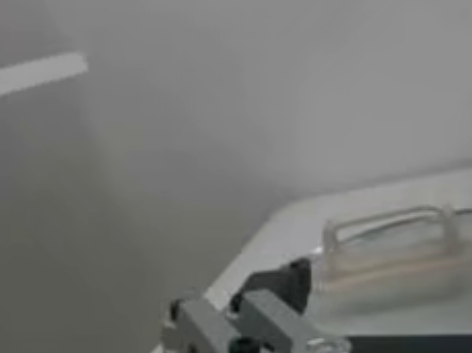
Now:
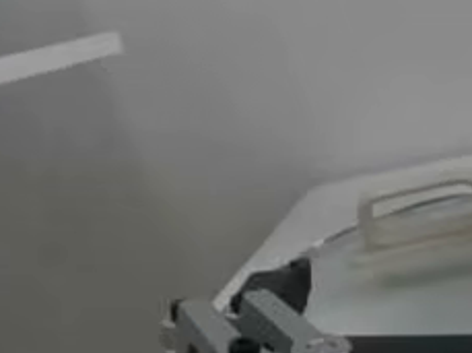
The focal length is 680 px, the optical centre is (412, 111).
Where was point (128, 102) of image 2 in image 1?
[96, 118]
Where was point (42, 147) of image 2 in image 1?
[7, 163]
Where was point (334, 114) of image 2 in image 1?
[306, 133]
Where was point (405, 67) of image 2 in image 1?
[377, 86]
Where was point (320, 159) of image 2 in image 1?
[291, 178]
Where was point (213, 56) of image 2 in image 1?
[183, 73]
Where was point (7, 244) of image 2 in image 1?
out of view
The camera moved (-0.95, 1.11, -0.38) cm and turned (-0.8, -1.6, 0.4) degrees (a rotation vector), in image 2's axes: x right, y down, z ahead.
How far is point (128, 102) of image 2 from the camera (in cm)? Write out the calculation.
In image 1: (96, 118)
Lens distortion: small
With the camera's turn undone = (96, 118) rotated by (0.8, 1.6, -0.4) degrees = (119, 111)
Shift in x = 119 - 128 = -9 px, too small to triangulate
Depth by eye ≈ 80.3 cm
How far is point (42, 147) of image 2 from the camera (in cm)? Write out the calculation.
In image 1: (7, 163)
Lens distortion: too large to triangulate
Depth by eye ≈ 84.0 cm
